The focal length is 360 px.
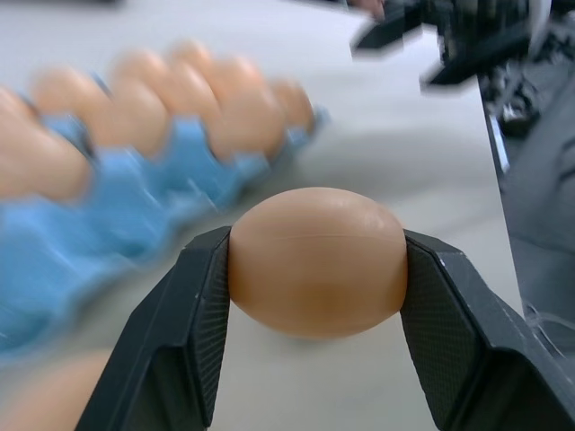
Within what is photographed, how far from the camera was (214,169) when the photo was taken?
0.20 m

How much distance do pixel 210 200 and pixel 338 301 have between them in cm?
11.9

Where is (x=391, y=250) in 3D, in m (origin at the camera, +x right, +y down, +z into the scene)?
(0.026, 0.008, 0.086)

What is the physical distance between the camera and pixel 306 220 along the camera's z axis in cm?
8.5

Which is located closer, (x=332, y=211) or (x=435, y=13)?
(x=332, y=211)

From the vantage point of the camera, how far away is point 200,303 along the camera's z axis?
6.6 centimetres

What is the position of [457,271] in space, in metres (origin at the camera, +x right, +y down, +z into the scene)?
(0.035, 0.011, 0.071)

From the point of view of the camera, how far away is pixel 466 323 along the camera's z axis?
6.2cm

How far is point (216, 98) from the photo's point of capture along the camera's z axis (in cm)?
22.6

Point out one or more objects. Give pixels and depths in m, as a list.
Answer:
- tan egg [314, 259]: 0.083 m

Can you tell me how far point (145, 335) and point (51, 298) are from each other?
103 mm

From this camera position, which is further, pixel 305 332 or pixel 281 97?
pixel 281 97

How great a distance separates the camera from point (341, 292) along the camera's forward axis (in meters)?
0.08

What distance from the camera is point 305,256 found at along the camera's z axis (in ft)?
0.27

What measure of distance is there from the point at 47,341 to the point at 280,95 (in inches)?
7.44

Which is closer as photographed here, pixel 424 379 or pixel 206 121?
pixel 424 379

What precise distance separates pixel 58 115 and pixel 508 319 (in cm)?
21.2

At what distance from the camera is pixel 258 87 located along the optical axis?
0.23 metres
